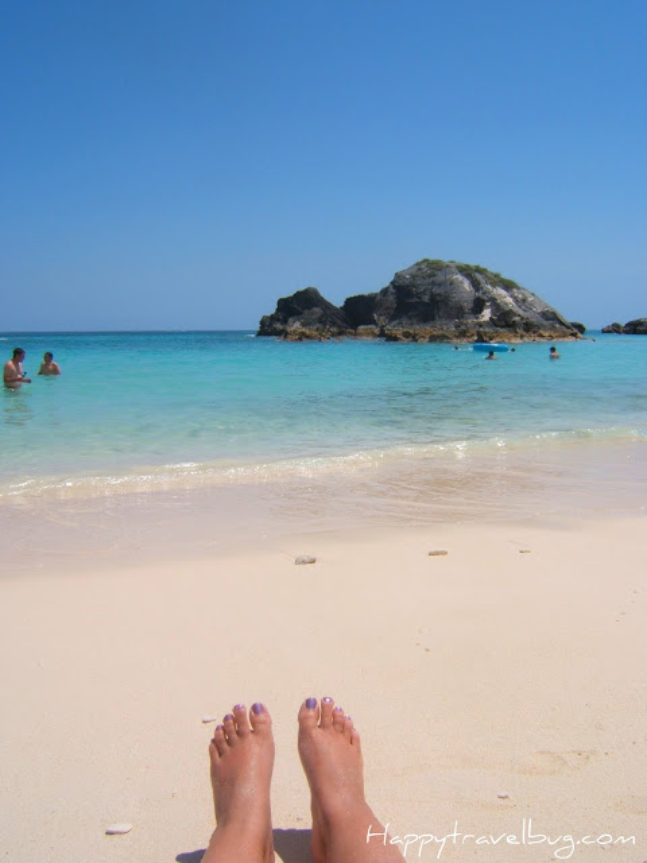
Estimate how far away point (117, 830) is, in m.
1.937
